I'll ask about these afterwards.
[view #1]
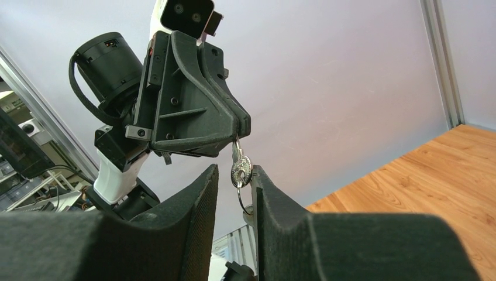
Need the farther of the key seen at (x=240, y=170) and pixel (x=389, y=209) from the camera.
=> pixel (x=389, y=209)
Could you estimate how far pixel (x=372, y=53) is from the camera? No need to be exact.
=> ~0.70 m
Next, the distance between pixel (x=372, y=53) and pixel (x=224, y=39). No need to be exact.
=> ~0.42 m
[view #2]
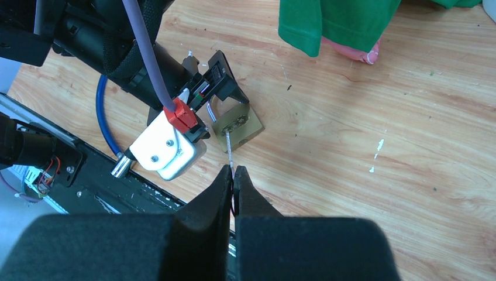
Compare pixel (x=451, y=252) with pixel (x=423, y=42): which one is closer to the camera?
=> pixel (x=451, y=252)
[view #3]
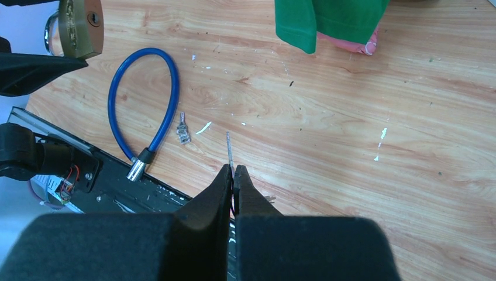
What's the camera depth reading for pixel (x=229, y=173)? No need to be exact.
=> ~0.13 m
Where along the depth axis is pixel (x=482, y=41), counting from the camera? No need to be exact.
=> ~0.28 m
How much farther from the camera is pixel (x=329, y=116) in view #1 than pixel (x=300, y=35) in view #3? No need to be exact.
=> 0.51 m
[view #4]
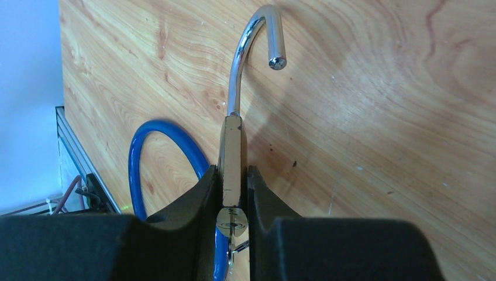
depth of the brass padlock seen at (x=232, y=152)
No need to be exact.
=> ~0.13 m
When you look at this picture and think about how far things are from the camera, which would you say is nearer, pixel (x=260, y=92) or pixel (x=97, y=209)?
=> pixel (x=260, y=92)
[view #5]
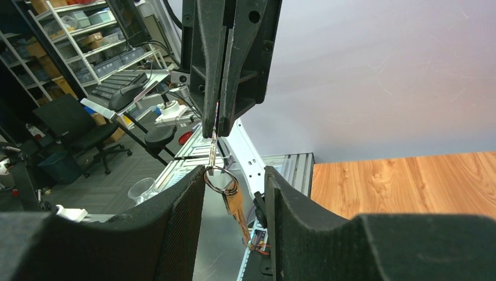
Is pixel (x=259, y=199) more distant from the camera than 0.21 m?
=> yes
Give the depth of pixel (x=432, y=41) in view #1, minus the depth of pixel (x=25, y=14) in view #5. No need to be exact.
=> -2.72 m
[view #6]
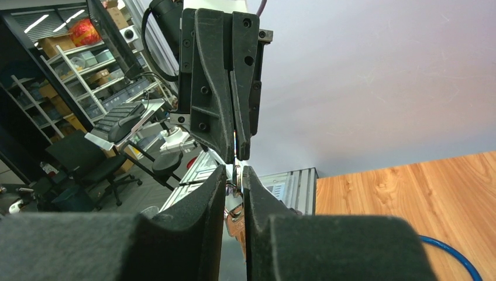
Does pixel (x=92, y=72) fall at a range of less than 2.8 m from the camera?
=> no
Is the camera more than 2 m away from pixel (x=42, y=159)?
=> yes
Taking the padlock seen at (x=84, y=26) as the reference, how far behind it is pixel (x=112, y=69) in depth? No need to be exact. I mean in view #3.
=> ~0.30 m
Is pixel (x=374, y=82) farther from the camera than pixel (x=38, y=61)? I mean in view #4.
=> no
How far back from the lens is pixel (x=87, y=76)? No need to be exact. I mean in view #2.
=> ~0.52 m
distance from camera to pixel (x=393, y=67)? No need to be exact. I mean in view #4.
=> ~0.11 m
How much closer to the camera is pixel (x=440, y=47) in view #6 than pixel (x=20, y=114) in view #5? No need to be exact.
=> 3.18 m
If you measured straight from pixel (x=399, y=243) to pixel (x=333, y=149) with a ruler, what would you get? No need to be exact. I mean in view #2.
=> ~0.13 m
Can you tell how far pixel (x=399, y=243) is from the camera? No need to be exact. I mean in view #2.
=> ~0.27 m
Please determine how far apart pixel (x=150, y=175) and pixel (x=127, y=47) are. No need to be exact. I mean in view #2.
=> ~0.25 m
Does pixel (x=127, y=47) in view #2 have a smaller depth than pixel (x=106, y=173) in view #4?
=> yes
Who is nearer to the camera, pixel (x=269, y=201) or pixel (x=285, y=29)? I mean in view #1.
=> pixel (x=269, y=201)
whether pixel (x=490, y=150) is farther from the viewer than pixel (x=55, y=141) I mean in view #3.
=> no
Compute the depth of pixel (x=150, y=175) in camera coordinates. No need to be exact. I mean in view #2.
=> ~0.41 m
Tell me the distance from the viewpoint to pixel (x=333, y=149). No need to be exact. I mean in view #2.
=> ~0.32 m
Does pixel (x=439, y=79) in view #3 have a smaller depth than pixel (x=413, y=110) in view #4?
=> no
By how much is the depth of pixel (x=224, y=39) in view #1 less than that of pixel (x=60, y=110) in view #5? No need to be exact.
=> 2.34 m
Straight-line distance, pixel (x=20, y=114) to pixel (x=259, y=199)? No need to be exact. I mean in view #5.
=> ~4.71 m
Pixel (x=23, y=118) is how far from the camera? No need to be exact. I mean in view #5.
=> ~3.74 m
